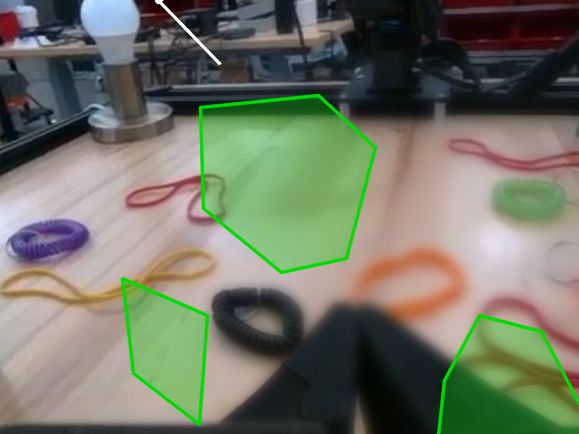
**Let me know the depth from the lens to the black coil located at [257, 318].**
Around 26.2 centimeters

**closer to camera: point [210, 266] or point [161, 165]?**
Point [210, 266]

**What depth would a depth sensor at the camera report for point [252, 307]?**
Around 26.8 centimeters

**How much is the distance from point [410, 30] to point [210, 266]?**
Around 37.3 centimeters

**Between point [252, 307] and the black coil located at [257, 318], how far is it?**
Around 0.9 centimeters

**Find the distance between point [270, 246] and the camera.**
Around 33.0 centimeters

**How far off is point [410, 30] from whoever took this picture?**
Around 54.4 centimeters

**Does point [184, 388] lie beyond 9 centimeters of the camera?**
Yep

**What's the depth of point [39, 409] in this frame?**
Around 21.8 centimeters

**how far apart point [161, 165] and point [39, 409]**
Around 30.9 centimeters

